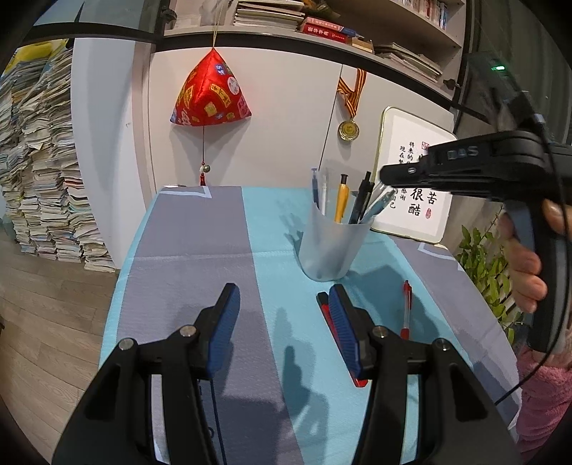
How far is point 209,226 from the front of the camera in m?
0.322

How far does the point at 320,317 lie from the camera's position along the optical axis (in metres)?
0.236

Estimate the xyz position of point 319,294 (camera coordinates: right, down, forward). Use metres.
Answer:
(0.038, 0.073, 0.252)

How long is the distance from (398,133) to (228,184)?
496 millimetres

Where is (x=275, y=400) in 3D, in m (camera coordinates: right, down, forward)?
(-0.011, 0.149, 0.155)

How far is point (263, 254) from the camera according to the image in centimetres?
29.8

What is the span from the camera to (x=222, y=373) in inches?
6.57

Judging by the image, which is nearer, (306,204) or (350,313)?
(350,313)

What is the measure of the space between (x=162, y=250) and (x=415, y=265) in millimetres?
397

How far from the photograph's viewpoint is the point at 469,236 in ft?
1.764

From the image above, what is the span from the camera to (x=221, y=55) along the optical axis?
1.293 ft

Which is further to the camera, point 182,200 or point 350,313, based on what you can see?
point 182,200

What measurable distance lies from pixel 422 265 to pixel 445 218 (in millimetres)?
136

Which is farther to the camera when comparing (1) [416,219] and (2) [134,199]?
(2) [134,199]

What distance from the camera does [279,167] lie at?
0.643 m

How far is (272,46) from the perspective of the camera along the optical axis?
0.417 metres

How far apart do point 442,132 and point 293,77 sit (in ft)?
1.276

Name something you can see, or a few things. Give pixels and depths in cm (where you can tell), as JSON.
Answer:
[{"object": "medal", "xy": [349, 130], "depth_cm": 58.2}, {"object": "red pen", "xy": [407, 309], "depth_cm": 25.4}, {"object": "framed calligraphy board", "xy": [419, 210], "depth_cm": 37.0}, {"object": "plant", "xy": [486, 272]}, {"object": "translucent pen cup", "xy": [331, 247], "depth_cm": 24.0}, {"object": "red hanging ornament", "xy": [211, 97], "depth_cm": 35.2}]
